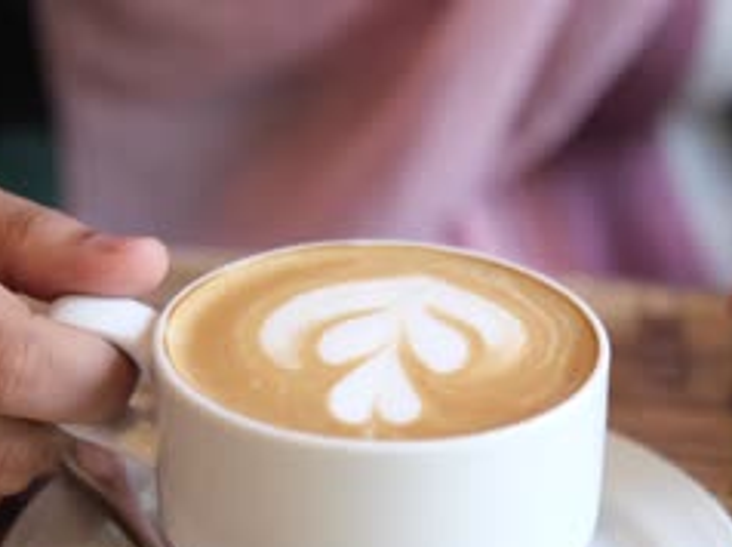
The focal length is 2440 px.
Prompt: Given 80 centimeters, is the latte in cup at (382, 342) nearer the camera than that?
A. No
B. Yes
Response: B

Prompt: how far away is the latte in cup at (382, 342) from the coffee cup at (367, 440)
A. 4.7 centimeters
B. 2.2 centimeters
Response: A

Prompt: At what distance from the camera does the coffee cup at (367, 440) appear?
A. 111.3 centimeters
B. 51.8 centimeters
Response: B

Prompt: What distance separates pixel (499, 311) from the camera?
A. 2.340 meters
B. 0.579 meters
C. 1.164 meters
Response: B

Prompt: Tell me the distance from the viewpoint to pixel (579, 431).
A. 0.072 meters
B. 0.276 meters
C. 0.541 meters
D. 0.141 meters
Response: C

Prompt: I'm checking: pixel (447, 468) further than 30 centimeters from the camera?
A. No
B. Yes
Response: B

